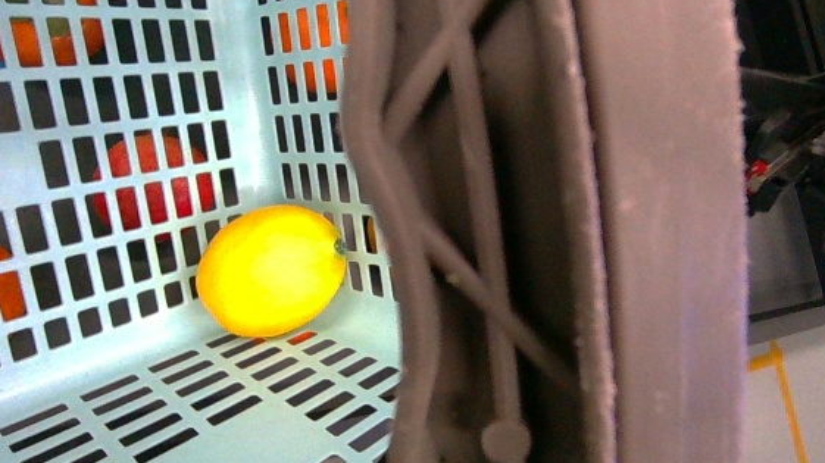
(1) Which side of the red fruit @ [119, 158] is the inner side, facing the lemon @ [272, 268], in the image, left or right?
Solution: right
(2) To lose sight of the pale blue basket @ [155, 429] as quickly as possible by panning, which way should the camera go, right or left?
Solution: right
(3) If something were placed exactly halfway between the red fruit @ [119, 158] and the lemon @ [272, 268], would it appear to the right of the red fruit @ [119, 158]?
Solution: yes
